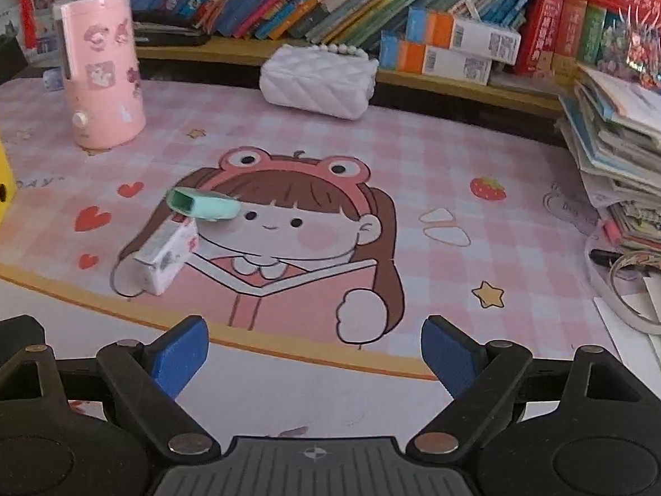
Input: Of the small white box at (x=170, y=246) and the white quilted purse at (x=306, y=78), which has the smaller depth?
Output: small white box
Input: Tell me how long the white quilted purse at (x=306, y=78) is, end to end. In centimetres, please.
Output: 12.5
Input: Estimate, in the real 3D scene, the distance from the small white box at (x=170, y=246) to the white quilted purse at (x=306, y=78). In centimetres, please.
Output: 25.5
